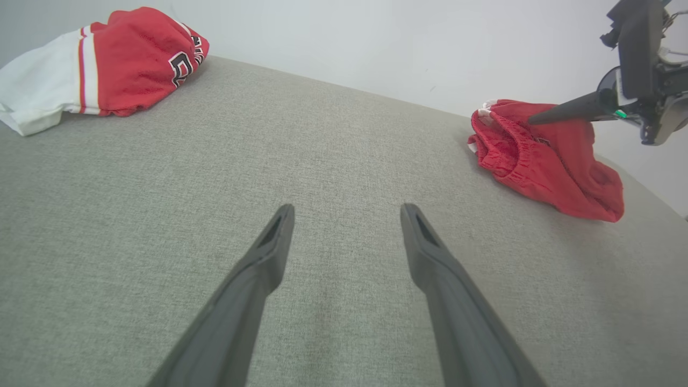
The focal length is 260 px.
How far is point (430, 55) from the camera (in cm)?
60.8
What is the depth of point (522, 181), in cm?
29.9
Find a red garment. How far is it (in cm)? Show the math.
Location: (538, 159)
Endpoints: (472, 118), (622, 190)
Size in the image = sqrt((622 - 472)^2 + (190 - 118)^2) = 166 px
True size: about 19.7 cm
Distance from the camera = focal length * true size / size in the image = 260 * 19.7 / 166 = 30.9 cm
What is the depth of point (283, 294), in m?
0.18
